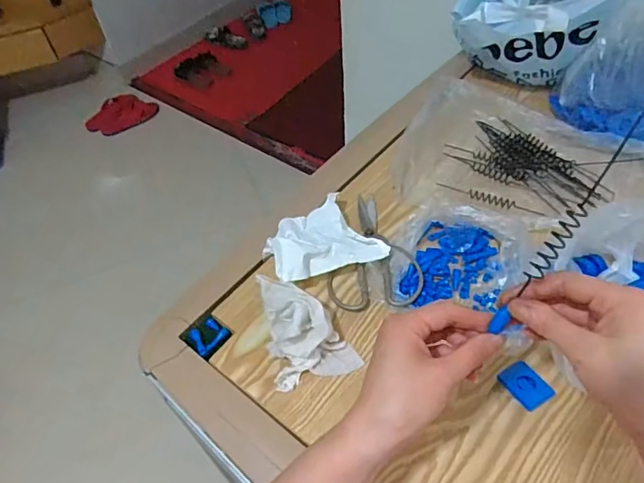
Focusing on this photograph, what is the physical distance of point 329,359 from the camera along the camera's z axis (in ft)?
1.74

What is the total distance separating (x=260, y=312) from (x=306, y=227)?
0.443ft

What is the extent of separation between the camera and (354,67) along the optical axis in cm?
144.9

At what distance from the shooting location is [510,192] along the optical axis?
0.67 m

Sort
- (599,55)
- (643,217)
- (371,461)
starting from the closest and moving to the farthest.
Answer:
(371,461)
(643,217)
(599,55)

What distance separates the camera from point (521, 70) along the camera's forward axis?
0.79m

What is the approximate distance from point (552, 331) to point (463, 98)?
54.7 cm

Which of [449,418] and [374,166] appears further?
[374,166]

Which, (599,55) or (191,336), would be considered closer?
(191,336)

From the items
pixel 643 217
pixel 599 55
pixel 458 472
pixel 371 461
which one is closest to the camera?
pixel 371 461

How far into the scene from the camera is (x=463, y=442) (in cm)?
47.0

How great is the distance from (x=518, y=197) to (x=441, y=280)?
0.570 ft

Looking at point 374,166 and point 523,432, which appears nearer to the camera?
point 523,432

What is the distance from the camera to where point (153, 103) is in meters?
2.59

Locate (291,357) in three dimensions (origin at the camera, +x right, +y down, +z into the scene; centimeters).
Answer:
(-3.1, 11.9, 51.2)

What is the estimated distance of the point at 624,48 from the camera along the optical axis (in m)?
0.62

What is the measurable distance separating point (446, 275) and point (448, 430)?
182 mm

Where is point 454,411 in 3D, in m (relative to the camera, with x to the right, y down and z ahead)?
(0.129, 0.166, 0.486)

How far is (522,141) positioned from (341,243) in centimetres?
33.5

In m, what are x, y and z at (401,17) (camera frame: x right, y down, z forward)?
(0.215, -0.610, 1.354)

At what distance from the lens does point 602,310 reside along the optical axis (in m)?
0.31

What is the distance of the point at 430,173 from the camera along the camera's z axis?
2.326 ft

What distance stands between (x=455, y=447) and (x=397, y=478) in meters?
0.06
